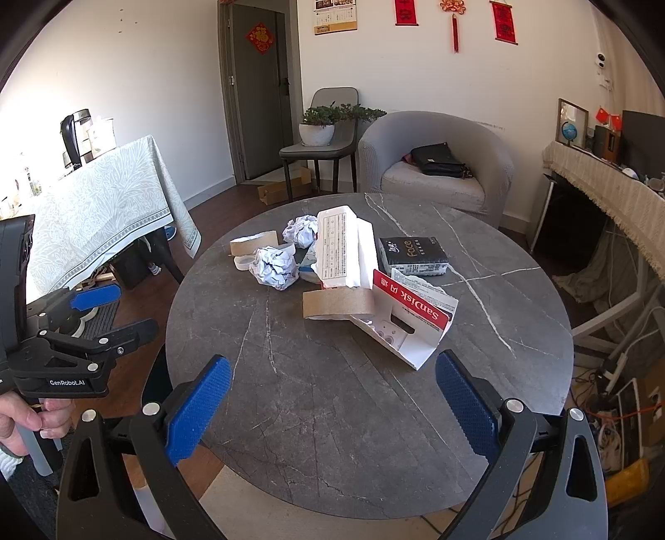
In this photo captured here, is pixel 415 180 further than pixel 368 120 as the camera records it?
No

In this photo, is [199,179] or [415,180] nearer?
[415,180]

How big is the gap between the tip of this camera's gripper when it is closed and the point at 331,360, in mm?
76

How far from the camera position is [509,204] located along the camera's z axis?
53.03 inches

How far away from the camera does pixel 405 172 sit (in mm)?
1113

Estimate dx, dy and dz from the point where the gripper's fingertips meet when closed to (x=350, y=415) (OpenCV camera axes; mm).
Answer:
(12, 59, 33)

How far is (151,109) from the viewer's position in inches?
49.86

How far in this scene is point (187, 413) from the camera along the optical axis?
0.222 ft

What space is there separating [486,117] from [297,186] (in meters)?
1.428

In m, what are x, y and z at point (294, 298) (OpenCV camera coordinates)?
(-0.038, 0.018, 0.259)

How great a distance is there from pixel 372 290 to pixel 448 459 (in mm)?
150

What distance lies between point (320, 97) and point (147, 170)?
1386 millimetres

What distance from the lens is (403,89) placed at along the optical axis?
123.4 centimetres

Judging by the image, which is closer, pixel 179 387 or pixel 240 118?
pixel 179 387

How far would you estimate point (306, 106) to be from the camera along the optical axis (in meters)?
1.575

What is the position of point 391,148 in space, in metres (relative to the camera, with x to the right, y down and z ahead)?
(0.304, -0.669, 1.151)

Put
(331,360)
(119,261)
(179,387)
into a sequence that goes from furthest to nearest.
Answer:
1. (119,261)
2. (331,360)
3. (179,387)

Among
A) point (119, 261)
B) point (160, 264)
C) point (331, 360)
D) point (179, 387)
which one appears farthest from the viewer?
point (160, 264)

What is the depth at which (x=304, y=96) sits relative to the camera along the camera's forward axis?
152.8 cm

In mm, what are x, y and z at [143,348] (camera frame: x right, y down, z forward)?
(-779, 281, 818)

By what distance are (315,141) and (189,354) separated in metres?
1.490

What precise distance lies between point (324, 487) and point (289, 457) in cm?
3.1

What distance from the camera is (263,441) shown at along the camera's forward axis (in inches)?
5.75

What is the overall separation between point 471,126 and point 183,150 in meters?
2.155

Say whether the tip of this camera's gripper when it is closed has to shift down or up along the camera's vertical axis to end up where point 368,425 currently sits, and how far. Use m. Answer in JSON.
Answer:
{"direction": "down", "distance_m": 0.064}

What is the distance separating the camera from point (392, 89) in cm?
126.0

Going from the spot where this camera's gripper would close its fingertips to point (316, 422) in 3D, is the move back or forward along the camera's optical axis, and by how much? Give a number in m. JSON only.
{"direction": "forward", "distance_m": 0.029}
